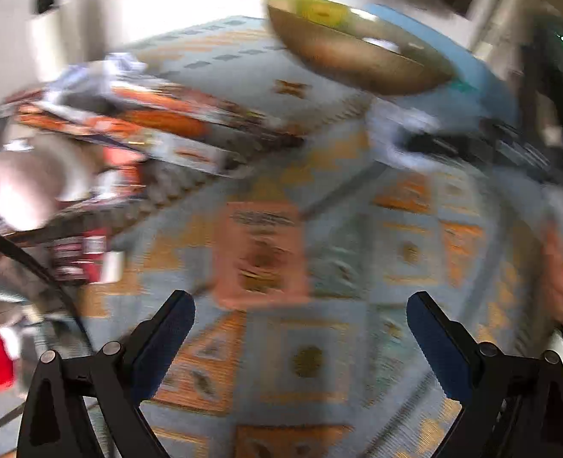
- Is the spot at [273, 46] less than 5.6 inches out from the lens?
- no
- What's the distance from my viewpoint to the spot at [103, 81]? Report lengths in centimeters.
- 16.8 centimeters
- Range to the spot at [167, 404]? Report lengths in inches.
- 4.1 inches
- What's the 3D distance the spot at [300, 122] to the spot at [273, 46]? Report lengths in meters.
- 0.185 meters
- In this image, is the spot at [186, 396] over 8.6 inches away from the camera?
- no
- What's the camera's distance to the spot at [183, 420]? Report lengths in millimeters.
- 101 millimeters
